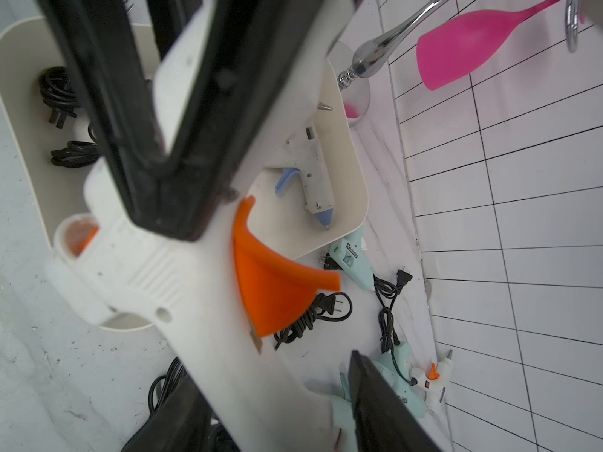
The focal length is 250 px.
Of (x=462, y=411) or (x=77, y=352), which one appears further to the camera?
(x=462, y=411)

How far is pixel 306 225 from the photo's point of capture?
409 mm

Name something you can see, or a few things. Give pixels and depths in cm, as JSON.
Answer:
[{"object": "blue trigger", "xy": [286, 179], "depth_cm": 37.8}, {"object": "hot melt glue gun", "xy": [152, 273], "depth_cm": 7.2}]

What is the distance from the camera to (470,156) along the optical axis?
51.7 cm

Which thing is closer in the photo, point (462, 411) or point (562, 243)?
point (562, 243)

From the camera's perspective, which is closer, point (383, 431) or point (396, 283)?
point (383, 431)

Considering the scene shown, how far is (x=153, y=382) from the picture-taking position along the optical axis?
10.49 inches

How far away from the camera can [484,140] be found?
0.497 metres

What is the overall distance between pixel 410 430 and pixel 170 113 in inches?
3.68

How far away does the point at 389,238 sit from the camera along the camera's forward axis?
53.1cm

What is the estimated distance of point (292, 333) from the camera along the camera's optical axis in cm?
36.3

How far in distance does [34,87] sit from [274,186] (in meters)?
0.273

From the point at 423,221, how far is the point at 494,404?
351 millimetres

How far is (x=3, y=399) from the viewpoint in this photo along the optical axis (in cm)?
20.3

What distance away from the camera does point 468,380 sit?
1.772ft

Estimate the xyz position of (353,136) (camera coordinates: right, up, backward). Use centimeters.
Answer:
(9.9, 16.3, -50.2)

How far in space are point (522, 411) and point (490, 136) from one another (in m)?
0.461

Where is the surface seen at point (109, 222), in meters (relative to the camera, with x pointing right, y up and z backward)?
(-0.056, 0.001, -0.070)
